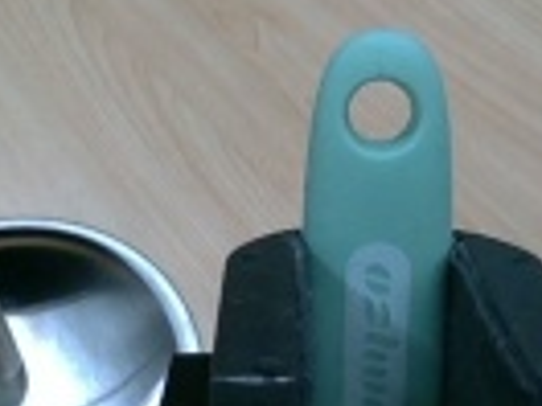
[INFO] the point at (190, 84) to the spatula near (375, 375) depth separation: 32.6 cm
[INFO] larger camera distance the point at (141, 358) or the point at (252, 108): The point at (252, 108)
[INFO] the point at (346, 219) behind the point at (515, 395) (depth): 2.1 cm
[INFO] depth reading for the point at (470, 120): 42.4 cm
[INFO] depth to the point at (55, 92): 42.3 cm
